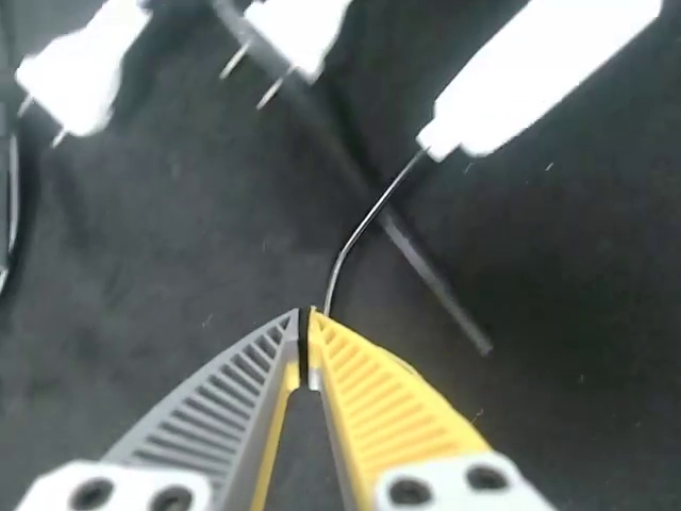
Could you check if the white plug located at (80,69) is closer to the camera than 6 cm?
Nope.
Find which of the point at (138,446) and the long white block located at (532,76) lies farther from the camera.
The long white block located at (532,76).
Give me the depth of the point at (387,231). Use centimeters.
15.1 cm.
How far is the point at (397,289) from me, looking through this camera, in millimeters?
155 mm.
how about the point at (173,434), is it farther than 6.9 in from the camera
Nope.
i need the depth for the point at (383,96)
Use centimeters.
14.2 cm.
